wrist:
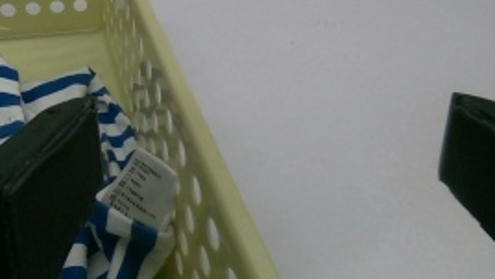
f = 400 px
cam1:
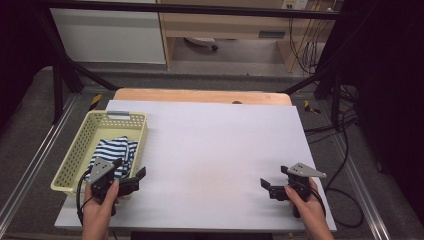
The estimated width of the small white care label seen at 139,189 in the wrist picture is 0.024 m.
